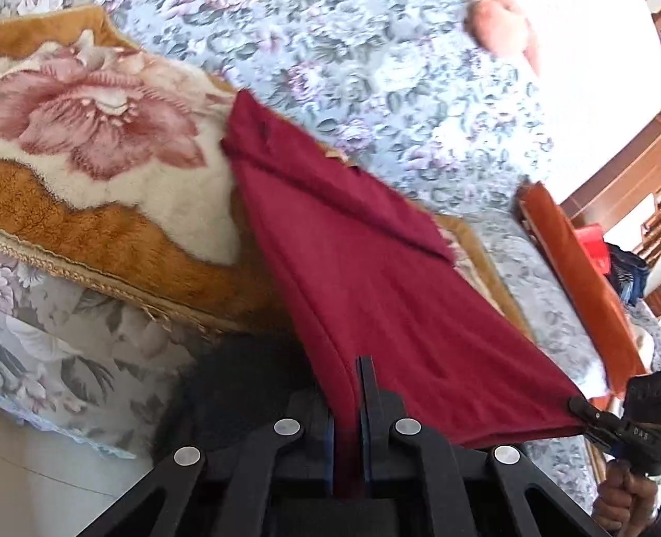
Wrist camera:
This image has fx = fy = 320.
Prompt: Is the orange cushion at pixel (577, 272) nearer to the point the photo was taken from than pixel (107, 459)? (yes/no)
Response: No.

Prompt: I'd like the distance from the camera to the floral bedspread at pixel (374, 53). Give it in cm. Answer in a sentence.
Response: The camera is 56 cm from the floral bedspread at pixel (374, 53).

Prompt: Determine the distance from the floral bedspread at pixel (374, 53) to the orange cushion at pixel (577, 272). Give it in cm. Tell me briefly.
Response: About 67 cm, straight-line.

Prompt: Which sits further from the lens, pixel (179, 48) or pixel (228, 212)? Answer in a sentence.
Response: The farther one is pixel (179, 48).

